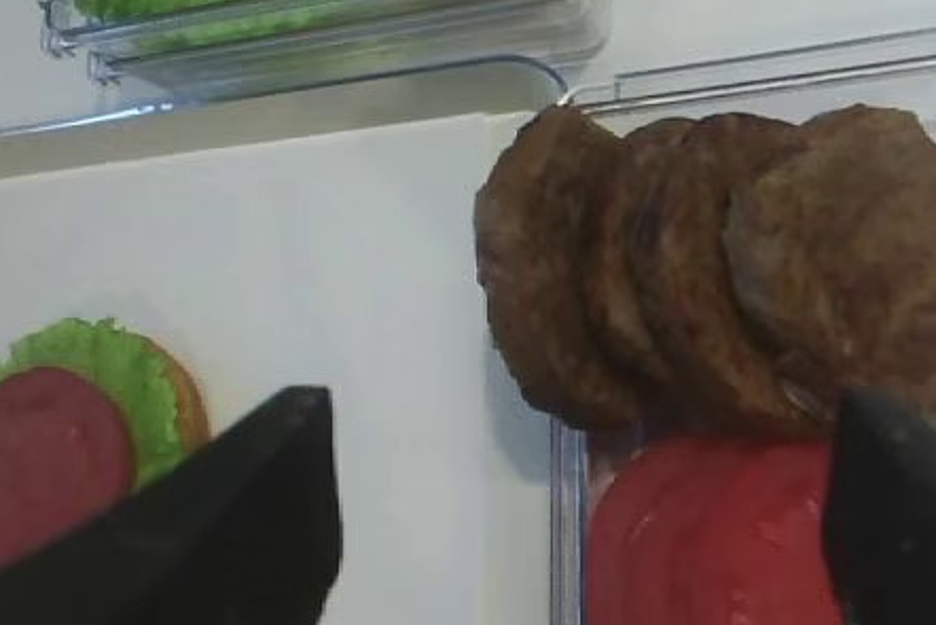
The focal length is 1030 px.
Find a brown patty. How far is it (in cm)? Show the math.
Location: (534, 198)
Edges: (541, 112), (568, 422)
Span in the image = sqrt((568 - 541)^2 + (422 - 112)^2) = 311 px
Actual span: about 8.7 cm
Distance = focal length * actual span / span in the image = 1030 * 8.7 / 311 = 28.8 cm
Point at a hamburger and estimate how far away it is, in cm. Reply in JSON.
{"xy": [56, 431], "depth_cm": 36.1}
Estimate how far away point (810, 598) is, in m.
0.28
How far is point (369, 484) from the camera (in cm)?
35.5
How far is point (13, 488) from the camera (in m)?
0.36
